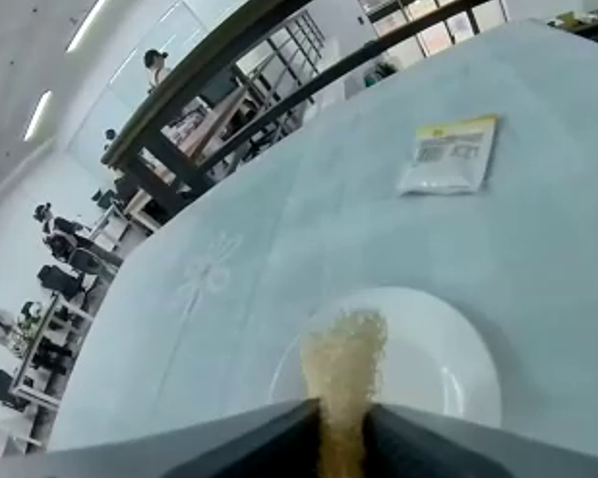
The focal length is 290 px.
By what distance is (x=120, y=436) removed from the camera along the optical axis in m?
0.34

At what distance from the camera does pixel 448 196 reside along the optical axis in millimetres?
230

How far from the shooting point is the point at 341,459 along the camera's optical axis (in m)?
0.09

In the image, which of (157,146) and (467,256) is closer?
(467,256)

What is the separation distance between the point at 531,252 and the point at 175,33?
5.39m

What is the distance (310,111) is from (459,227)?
3034 mm

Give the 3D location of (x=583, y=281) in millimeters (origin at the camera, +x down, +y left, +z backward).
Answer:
(22, -162, -119)

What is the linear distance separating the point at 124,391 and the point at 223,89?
270.1cm

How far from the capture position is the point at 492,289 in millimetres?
157

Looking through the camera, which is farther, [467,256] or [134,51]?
[134,51]

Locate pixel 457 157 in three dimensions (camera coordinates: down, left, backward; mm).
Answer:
(-79, -145, -243)

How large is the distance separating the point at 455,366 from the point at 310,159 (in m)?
0.39

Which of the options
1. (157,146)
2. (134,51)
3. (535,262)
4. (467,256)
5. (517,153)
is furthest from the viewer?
(134,51)

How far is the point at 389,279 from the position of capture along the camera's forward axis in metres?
0.22

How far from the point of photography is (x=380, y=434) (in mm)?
81

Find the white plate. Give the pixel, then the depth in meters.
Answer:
(444, 360), 0.145 meters

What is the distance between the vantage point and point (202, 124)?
212.1 cm

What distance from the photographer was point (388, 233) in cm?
25.1

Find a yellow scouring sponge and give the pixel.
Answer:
(347, 347)
